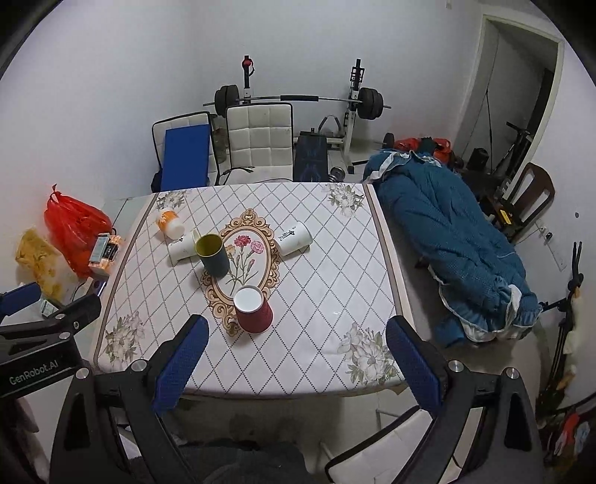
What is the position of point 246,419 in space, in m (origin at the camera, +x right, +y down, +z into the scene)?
(-0.238, 0.809, 0.885)

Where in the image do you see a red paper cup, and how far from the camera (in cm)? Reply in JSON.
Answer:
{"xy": [253, 308], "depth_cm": 43.3}

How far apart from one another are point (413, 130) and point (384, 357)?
2698 millimetres

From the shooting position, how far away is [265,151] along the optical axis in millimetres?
1340

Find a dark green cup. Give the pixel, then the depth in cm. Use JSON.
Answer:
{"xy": [213, 256], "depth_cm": 51.0}

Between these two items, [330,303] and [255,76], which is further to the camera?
[255,76]

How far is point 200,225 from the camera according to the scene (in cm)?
70.1

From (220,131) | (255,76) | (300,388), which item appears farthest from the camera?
(220,131)

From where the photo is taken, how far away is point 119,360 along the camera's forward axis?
426 millimetres

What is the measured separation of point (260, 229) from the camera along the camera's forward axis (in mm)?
691

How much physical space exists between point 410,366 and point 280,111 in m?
1.389

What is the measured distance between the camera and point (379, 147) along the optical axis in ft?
7.982

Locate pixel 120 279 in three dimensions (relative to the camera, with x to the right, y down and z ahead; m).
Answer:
(-0.558, 0.084, 0.571)

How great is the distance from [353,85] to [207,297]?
213.6cm

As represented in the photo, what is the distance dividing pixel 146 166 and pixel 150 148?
5.04 inches

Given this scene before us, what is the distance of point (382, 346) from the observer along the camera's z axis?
0.488 metres

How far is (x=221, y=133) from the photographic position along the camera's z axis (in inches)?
79.80

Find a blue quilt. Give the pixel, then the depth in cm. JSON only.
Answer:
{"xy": [455, 238], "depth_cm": 109.6}

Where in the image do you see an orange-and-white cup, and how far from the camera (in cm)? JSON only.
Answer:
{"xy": [170, 222], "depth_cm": 62.2}

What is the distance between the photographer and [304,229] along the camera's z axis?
23.95 inches

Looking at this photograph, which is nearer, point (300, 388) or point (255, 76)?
point (300, 388)
